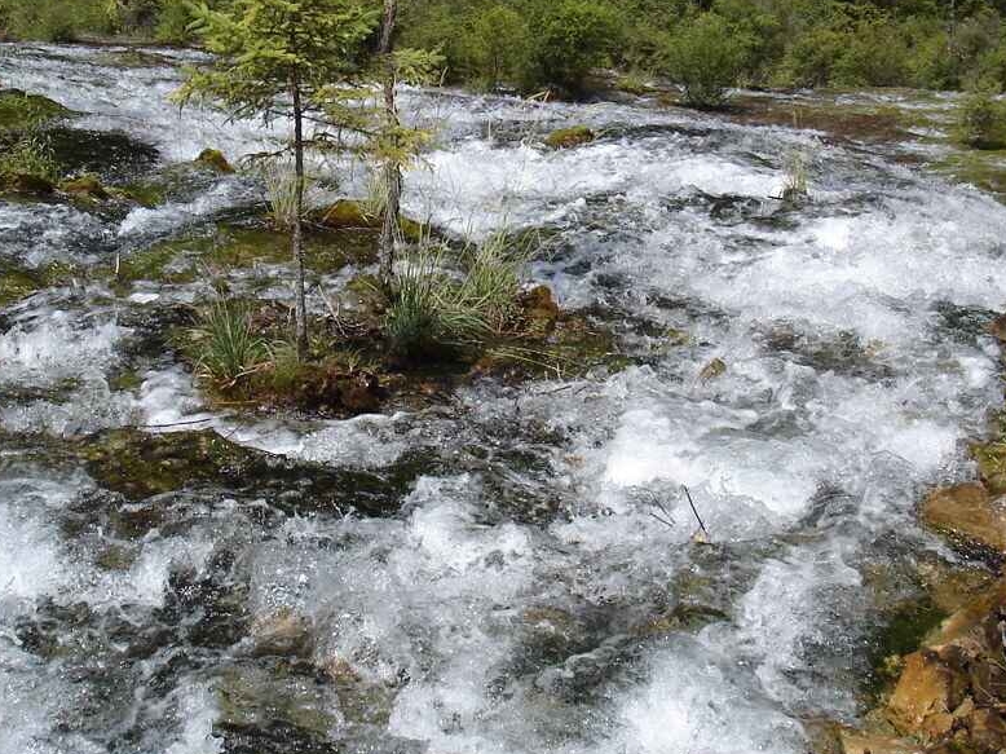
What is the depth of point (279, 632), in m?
4.10
